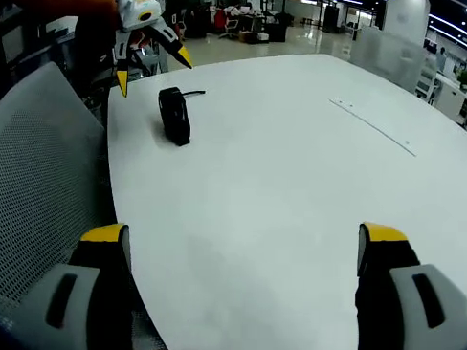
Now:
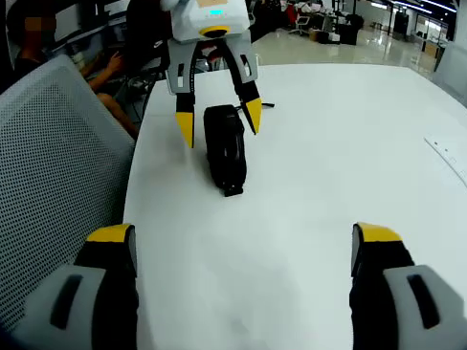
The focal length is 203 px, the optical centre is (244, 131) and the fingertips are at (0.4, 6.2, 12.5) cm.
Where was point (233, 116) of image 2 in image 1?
[177, 91]
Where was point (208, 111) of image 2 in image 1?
[161, 92]
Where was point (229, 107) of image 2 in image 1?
[175, 88]
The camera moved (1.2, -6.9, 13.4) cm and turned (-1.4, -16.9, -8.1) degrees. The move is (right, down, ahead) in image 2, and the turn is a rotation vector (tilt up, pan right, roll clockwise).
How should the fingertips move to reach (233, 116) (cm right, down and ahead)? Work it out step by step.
Same point in image 1: (177, 91)
Lens distortion: too large to triangulate
Estimated depth ≈ 22.9 cm
Right of the camera = (x − centre x) × depth ÷ focal length = (233 − 244) × 22.9 ÷ 203 = -1.2 cm
Down from the camera = (y − centre y) × depth ÷ focal length = (116 − 131) × 22.9 ÷ 203 = -1.7 cm
Offset = (right, down, depth) − fingertips = (-1.2, -1.7, 22.9) − (0.4, 6.2, 12.5) = (-1.6, -7.9, 10.4) cm
If I closed now, would that point be between the fingertips? no
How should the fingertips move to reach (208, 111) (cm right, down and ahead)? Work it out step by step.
Same point in image 1: (161, 92)
Lens distortion: too large to triangulate
Estimated depth ≈ 23.7 cm
Right of the camera = (x − centre x) × depth ÷ focal length = (208 − 244) × 23.7 ÷ 203 = -4.2 cm
Down from the camera = (y − centre y) × depth ÷ focal length = (111 − 131) × 23.7 ÷ 203 = -2.3 cm
Offset = (right, down, depth) − fingertips = (-4.2, -2.3, 23.7) − (0.4, 6.2, 12.5) = (-4.6, -8.5, 11.2) cm
If I closed now, would that point be between the fingertips? no
